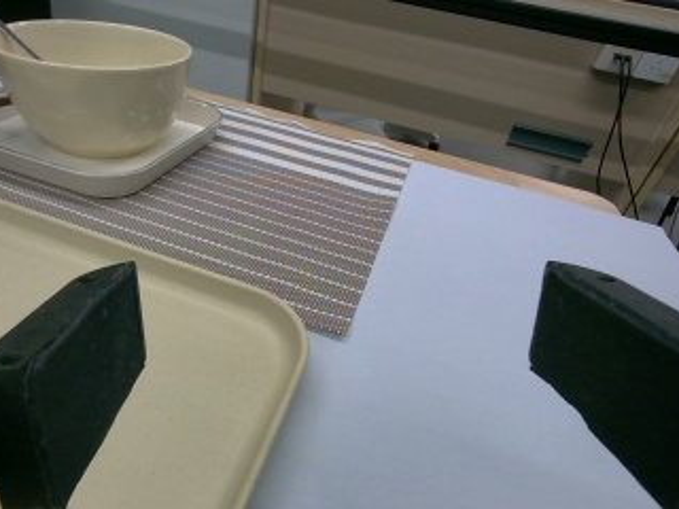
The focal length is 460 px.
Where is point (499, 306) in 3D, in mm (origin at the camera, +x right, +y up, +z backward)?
(84, -27, -251)

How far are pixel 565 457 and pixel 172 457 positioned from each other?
0.468ft

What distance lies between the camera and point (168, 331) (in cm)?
18.4

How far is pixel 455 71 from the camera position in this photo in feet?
4.249

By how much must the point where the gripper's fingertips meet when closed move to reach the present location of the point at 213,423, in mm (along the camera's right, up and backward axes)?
(-42, -50, -42)

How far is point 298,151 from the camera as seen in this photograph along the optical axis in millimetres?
370

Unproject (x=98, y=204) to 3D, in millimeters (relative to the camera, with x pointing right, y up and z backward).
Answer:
(-138, 29, -251)

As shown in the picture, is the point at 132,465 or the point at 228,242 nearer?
the point at 132,465

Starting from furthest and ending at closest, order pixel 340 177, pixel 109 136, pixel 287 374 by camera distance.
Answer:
pixel 340 177
pixel 109 136
pixel 287 374

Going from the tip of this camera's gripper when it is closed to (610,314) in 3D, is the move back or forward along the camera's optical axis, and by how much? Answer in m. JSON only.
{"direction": "back", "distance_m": 0.033}

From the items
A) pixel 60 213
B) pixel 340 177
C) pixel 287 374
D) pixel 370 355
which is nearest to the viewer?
pixel 287 374

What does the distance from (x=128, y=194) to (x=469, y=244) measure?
0.212m

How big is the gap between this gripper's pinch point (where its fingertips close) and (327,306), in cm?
11.0

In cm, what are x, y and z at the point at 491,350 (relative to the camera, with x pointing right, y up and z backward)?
(7.0, -4.5, -22.0)

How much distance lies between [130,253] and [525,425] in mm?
184

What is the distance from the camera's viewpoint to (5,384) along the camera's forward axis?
57 mm

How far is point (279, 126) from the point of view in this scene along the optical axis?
0.407 m

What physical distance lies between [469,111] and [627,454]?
1.377 meters

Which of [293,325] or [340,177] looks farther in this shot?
[340,177]

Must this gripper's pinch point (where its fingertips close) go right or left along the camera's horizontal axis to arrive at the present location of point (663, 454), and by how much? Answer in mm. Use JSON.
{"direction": "right", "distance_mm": 48}

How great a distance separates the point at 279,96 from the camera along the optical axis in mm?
1523

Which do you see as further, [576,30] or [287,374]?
[576,30]

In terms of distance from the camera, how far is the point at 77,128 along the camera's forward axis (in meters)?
0.261

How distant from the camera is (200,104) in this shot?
14.41 inches

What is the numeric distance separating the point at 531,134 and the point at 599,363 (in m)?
1.389

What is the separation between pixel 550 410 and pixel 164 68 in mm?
265

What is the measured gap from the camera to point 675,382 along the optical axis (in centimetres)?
6.8
